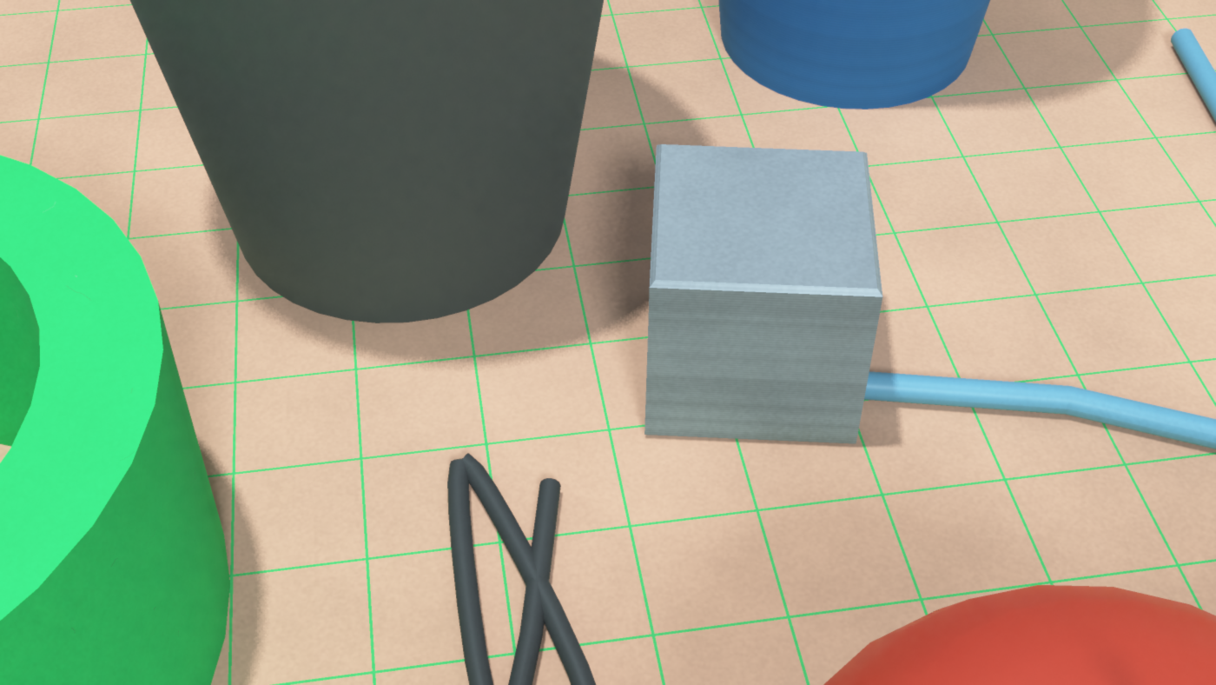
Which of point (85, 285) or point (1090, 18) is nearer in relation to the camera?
point (85, 285)

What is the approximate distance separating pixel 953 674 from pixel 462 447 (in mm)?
114

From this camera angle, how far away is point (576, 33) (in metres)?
0.230

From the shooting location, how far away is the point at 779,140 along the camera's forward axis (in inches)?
11.57

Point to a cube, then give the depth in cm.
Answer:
(761, 294), 21.6 cm

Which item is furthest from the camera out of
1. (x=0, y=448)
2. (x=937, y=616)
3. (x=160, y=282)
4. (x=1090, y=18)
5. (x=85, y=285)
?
(x=1090, y=18)

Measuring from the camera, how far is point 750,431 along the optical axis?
0.237 m

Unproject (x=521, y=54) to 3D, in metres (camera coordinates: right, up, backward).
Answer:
(-0.013, 0.042, -0.220)

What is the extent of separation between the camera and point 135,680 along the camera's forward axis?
184mm

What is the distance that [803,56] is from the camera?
0.965 ft

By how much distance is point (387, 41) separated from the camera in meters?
0.207

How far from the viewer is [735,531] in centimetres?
22.6

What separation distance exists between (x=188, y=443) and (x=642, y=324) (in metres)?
0.088

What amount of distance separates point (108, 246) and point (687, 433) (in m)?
0.091

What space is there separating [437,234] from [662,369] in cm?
4.3

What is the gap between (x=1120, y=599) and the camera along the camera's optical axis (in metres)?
0.147

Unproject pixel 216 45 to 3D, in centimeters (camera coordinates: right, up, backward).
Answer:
(-5.5, 4.2, -21.2)

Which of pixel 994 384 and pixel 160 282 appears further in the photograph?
pixel 160 282
